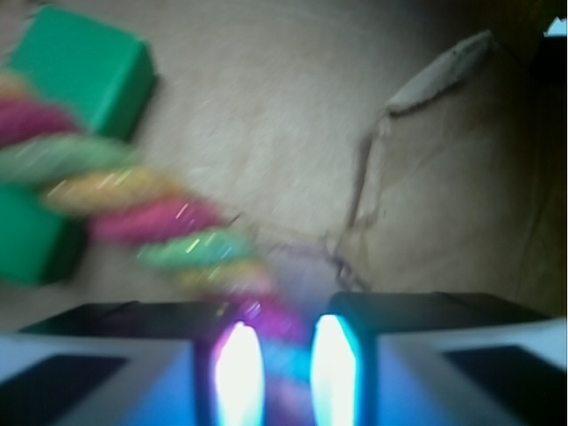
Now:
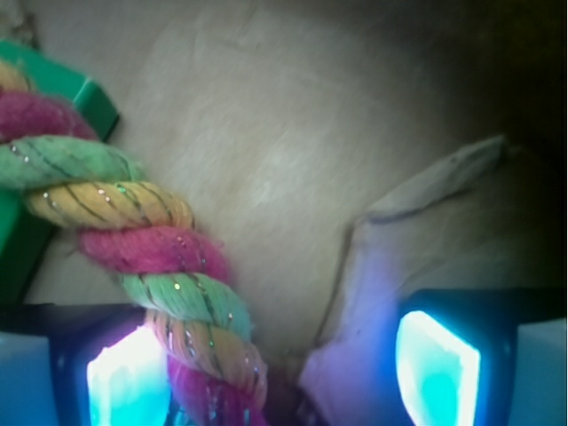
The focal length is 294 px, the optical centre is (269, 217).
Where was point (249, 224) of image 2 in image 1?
[277, 140]
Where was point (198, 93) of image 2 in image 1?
[214, 38]
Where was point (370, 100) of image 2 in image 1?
[359, 29]
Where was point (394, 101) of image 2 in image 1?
[379, 28]
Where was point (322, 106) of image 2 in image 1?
[321, 38]
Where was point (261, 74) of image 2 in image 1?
[265, 17]
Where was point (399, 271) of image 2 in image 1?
[408, 158]
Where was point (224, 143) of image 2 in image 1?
[243, 76]
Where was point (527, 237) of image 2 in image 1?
[507, 122]
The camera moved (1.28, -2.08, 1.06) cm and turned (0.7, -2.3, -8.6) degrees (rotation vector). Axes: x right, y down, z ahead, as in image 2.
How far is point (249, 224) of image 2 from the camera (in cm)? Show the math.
Match in image 1: (277, 140)
Lens distortion: small
With the camera's turn undone = (277, 140) rotated by (-0.7, 2.3, 8.6) degrees = (300, 147)
Shift in y = 147 - 224 = -77 px
Pixels from centre = 147 - 217 = -70 px
Depth = (focal length * move down - pixels from centre * move ahead) / shift = (294 * (-2.08) - (-70) * 1.06) / (-77) = (-611.52 - (-74.2)) / (-77) = -537.32 / (-77) = 7.0 cm
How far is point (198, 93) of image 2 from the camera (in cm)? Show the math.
Match in image 1: (214, 38)
Lens distortion: small
With the camera's turn undone = (214, 38) rotated by (-0.7, 2.3, 8.6) degrees = (253, 38)
Shift in x = 253 - 198 = 55 px
Pixels from centre = 253 - 269 = -16 px
Depth = (focal length * move right - pixels from centre * move ahead) / shift = (294 * 1.28 - (-16) * 1.06) / 55 = (376.32 - (-16.96)) / 55 = 393.28 / 55 = 7.2 cm
